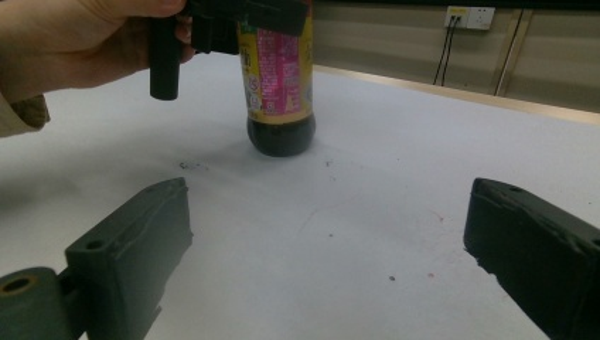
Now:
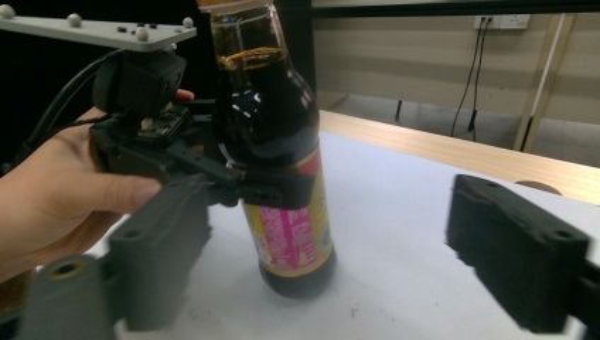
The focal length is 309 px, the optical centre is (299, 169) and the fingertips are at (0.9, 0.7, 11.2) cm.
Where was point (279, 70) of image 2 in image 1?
out of view
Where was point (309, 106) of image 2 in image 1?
out of view
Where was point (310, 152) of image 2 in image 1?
out of view
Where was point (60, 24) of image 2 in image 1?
out of view
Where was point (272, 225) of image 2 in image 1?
[267, 60]
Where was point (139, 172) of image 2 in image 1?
out of view
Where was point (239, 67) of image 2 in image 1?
out of view
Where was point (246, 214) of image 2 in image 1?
[244, 56]
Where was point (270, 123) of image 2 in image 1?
out of view
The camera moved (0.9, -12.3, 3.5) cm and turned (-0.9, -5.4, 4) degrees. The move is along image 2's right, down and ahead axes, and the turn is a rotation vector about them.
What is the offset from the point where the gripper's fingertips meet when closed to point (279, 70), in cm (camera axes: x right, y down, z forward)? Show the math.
Match in image 1: out of view, so can't triangulate
Depth by eye ≈ 16.1 cm
Right of the camera = (x - centre x) × depth / focal length = (279 - 299) × 16.1 / 309 = -1.0 cm
Down from the camera = (y - centre y) × depth / focal length = (70 - 169) × 16.1 / 309 = -5.2 cm
Offset = (right, down, depth) - fingertips = (-1.0, -5.2, 16.1) - (0.9, 0.7, 11.2) = (-1.9, -5.9, 4.9) cm
Would closing now pinch that exact spot? no
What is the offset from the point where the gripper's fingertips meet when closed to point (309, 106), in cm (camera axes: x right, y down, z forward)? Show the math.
Match in image 1: out of view, so can't triangulate
Depth by eye ≈ 17.4 cm
Right of the camera = (x - centre x) × depth / focal length = (309 - 299) × 17.4 / 309 = 0.6 cm
Down from the camera = (y - centre y) × depth / focal length = (106 - 169) × 17.4 / 309 = -3.5 cm
Offset = (right, down, depth) - fingertips = (0.6, -3.5, 17.4) - (0.9, 0.7, 11.2) = (-0.3, -4.2, 6.2) cm
Would closing now pinch that exact spot? no
